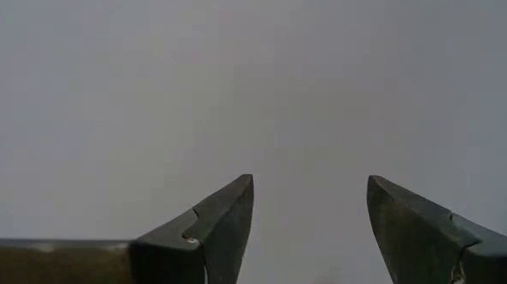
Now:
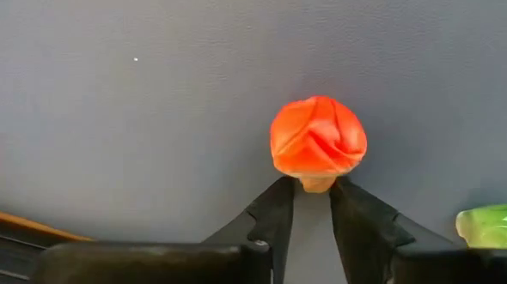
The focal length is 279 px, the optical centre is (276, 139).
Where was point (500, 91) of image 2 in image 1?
[359, 277]
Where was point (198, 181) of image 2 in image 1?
out of view
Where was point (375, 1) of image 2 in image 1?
[315, 266]
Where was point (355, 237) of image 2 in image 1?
on the gripper
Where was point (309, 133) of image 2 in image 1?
out of view
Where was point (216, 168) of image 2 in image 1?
out of view
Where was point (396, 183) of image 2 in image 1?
out of view
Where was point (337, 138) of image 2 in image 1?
out of view
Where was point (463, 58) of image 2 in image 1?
[345, 272]
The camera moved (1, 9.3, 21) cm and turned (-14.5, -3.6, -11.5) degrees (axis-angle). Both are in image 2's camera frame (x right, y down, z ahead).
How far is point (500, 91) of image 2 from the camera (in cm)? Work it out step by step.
Match in image 1: (359, 277)
Lens distortion: small
With the camera's turn undone = (359, 277) rotated by (14.5, 3.6, 11.5) degrees = (349, 213)
Disparity in x = 349 - 500 = -151 px
Pixels from centre = 349 - 276 = 73 px
Depth = (focal length × move right - pixels from centre × move ahead) / disparity = (279 × 1 - 73 × 21) / (-151) = (279 - 1533) / (-151) = -1254 / (-151) = 8.3 cm
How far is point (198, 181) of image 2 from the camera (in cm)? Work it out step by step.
Match in image 1: out of view, so can't triangulate
Depth by eye ≈ 9.8 cm
